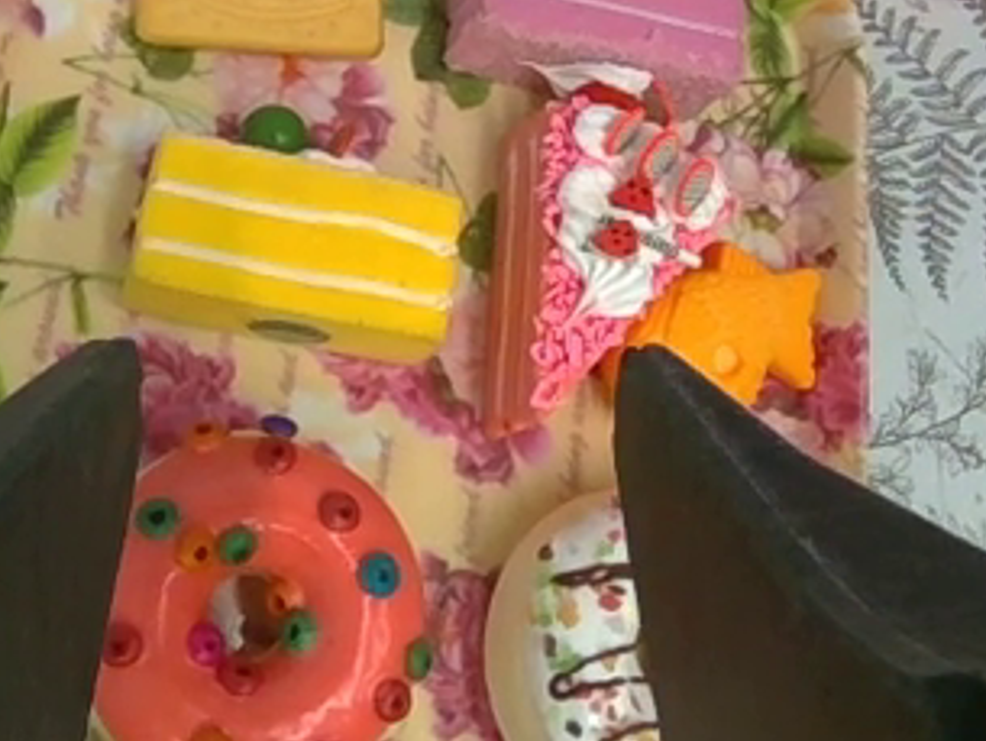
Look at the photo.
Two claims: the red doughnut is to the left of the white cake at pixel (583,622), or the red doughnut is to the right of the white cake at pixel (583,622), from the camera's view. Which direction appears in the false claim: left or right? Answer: right
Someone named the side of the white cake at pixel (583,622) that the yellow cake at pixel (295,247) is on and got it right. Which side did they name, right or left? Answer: left
